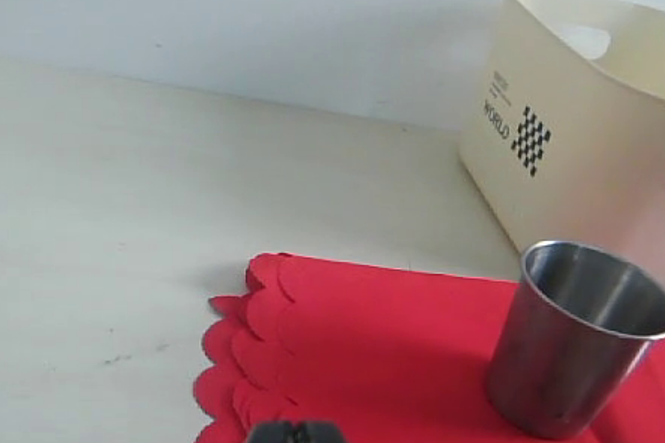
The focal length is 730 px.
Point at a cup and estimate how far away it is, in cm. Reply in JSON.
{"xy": [578, 335], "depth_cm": 32.9}
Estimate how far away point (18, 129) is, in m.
0.520
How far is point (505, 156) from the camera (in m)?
0.552
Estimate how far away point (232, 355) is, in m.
0.372
